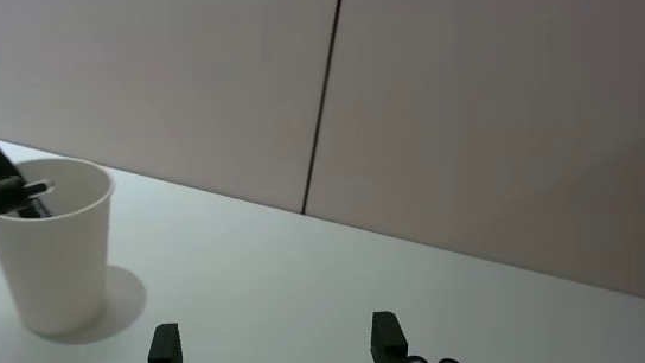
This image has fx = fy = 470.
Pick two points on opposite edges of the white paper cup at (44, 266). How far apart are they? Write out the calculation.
Physical size ≈ 12.9 cm
Edges: (40, 333), (53, 159)
Apparent size = √((53 - 40)² + (333 - 159)²) = 174 px
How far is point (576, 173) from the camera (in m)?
0.421
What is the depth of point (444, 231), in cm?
49.3
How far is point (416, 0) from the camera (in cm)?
39.8
